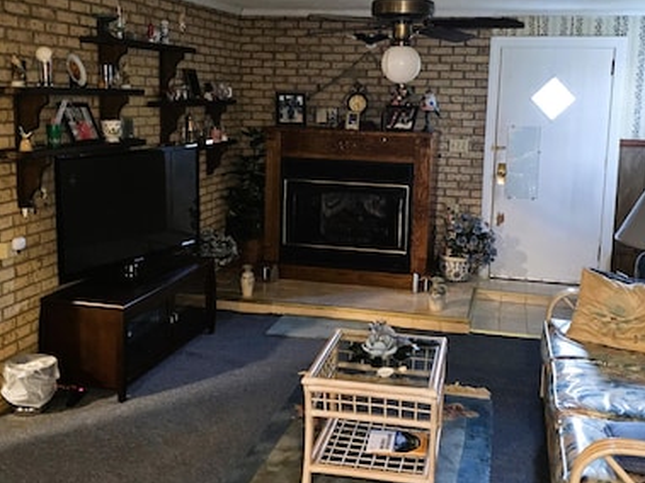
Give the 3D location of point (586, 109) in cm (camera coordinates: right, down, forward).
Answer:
(219, -109, 568)

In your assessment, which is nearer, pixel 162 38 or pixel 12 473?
pixel 12 473

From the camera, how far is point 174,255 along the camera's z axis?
16.1 ft

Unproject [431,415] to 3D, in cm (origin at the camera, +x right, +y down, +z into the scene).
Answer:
(45, 71, 292)

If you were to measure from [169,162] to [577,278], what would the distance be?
352cm

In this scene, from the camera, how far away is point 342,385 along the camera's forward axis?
299cm

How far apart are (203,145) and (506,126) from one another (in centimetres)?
253

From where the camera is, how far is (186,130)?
534 cm

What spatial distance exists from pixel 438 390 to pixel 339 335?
76 centimetres

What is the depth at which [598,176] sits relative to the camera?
5.76 metres

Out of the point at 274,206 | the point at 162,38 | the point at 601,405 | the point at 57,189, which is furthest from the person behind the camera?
the point at 274,206

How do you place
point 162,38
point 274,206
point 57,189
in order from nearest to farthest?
1. point 57,189
2. point 162,38
3. point 274,206

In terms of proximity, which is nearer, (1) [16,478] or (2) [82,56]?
(1) [16,478]

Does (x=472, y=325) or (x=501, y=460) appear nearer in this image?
(x=501, y=460)

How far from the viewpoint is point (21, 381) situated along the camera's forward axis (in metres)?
3.68

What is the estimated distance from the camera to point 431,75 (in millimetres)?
5931

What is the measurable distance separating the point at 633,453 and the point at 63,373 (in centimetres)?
296

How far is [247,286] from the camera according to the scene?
5550 millimetres

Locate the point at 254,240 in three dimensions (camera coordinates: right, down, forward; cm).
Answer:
(-59, -1, 621)

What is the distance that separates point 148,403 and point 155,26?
2570mm

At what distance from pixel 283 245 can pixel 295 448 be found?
284 cm

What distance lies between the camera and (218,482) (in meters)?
3.17

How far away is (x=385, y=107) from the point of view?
600cm
